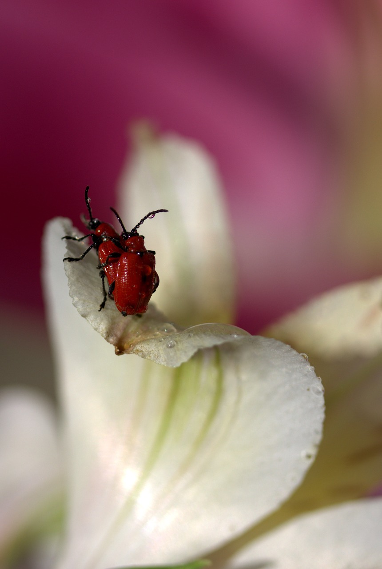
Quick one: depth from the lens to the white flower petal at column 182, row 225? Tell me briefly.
10.2 cm.
